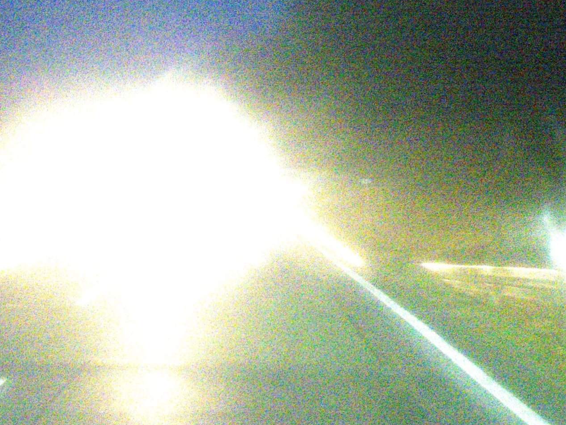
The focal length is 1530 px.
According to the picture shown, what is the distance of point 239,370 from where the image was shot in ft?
37.9

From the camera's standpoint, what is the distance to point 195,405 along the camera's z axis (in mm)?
10243

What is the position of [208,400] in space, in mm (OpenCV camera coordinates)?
(-495, 1240, 10209)

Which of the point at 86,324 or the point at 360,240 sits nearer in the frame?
the point at 86,324

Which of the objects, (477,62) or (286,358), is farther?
(477,62)

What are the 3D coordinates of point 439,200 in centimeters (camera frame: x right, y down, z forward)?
(332, -25, 3261)

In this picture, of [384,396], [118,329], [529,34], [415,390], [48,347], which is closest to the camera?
[384,396]

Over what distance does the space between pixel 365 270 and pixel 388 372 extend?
11.1 m

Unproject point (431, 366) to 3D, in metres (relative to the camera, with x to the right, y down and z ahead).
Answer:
(1.18, 1.21, 12.19)

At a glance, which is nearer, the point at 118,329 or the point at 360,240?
the point at 118,329

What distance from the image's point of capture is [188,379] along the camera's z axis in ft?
36.6

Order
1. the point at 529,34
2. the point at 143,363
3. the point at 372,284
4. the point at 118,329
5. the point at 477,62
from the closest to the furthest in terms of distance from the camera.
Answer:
the point at 143,363 → the point at 118,329 → the point at 372,284 → the point at 529,34 → the point at 477,62

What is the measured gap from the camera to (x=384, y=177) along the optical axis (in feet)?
141

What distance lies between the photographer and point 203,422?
920 cm

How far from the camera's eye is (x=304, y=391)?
34.3ft

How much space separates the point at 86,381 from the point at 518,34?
26583mm

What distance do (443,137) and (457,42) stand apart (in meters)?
3.91

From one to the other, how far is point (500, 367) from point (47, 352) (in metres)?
3.77

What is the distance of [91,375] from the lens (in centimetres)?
1117

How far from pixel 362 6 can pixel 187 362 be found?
40824 mm

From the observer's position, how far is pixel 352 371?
38.8 ft

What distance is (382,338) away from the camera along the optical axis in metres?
13.8

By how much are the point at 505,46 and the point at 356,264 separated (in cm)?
1631
